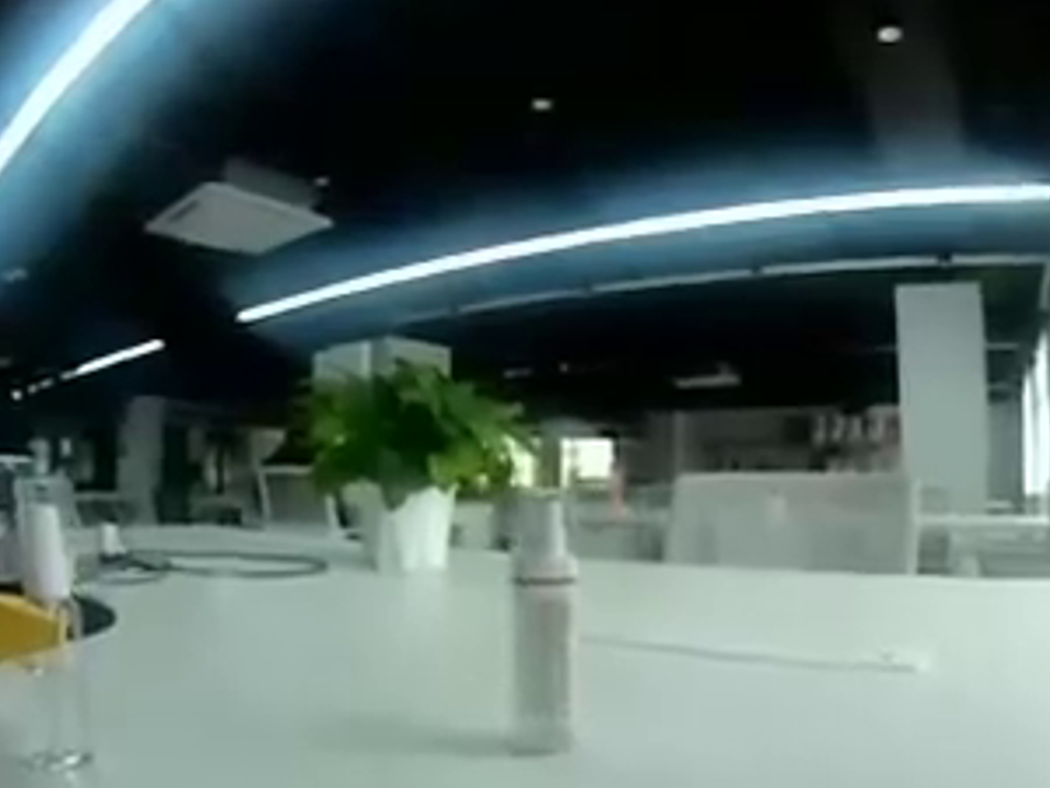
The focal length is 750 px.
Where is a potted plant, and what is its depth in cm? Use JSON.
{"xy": [414, 436], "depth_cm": 102.2}
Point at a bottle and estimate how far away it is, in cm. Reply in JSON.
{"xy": [540, 541], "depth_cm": 33.4}
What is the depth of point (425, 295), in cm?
492.5
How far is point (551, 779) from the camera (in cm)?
30.1
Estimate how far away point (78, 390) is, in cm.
472.9
